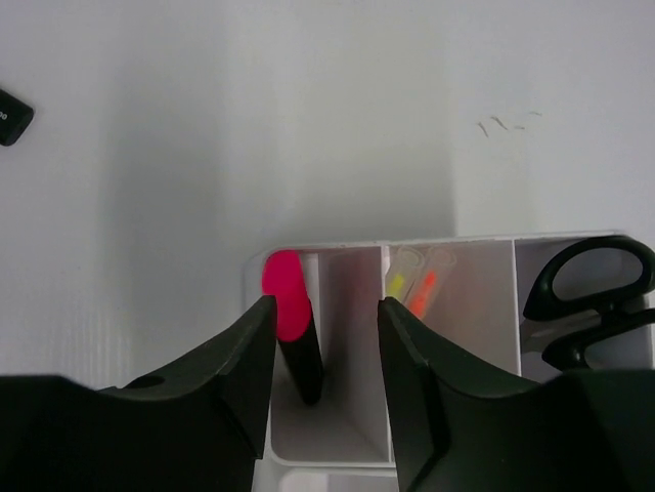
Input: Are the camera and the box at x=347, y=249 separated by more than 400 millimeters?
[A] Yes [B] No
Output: B
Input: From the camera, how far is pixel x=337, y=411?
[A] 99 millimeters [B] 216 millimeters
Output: B
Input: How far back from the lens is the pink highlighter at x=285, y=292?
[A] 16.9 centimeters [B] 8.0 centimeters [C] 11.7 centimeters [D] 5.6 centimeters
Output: A
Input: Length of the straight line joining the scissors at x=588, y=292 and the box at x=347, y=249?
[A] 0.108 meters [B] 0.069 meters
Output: A
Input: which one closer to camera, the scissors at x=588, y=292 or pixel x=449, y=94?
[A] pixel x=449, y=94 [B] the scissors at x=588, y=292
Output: B
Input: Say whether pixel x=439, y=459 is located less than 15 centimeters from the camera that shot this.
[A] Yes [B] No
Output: A
